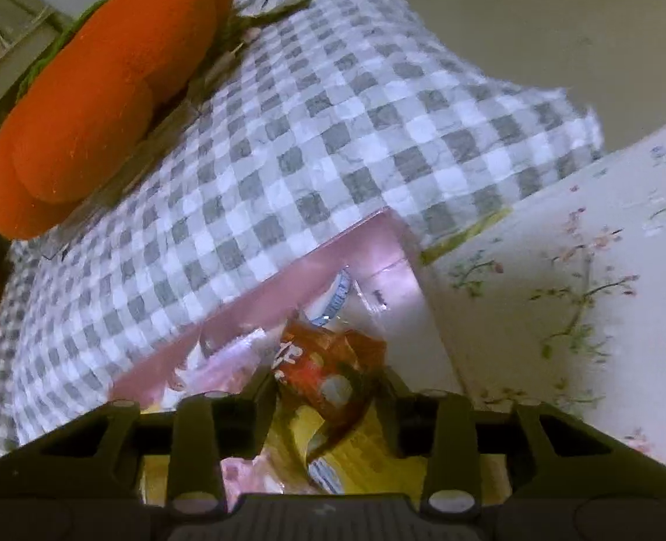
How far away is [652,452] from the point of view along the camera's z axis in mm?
138

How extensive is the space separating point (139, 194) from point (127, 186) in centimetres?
2.6

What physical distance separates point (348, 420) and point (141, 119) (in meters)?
0.295

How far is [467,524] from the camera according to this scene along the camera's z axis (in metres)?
0.051

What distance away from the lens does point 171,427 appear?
0.083 metres

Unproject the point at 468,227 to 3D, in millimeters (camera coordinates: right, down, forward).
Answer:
(79, -25, 245)

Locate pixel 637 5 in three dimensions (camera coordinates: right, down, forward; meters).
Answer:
(0.681, -0.589, 0.645)

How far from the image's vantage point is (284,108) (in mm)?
281

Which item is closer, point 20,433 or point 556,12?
point 20,433

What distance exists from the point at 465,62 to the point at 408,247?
153mm

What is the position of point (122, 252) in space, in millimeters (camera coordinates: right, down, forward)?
(-168, -15, 318)

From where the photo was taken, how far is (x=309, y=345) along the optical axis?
0.138m

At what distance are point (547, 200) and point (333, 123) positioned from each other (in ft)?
0.442

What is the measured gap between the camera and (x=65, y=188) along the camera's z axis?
31.5 centimetres

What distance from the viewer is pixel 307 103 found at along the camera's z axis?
27.1cm

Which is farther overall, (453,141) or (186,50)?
(186,50)

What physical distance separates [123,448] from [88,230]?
0.393 metres

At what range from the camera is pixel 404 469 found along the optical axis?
6.19 inches

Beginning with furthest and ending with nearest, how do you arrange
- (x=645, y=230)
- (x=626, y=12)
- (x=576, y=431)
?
(x=626, y=12) > (x=645, y=230) > (x=576, y=431)

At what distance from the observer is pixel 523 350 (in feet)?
0.642

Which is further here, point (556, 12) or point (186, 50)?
point (556, 12)

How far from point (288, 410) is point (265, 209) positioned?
121mm

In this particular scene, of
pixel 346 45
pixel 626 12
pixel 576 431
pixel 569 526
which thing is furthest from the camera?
pixel 626 12
